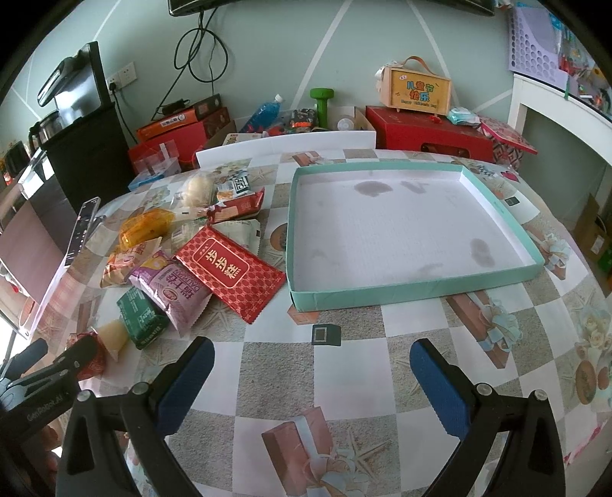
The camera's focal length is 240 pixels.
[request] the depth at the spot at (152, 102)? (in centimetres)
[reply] Close to 54.8 centimetres.
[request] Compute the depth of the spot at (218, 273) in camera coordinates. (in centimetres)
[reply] 21.9 centimetres, roughly.
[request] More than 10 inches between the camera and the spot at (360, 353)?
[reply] No.
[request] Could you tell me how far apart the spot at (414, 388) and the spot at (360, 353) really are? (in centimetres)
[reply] Roughly 5.5 centimetres.
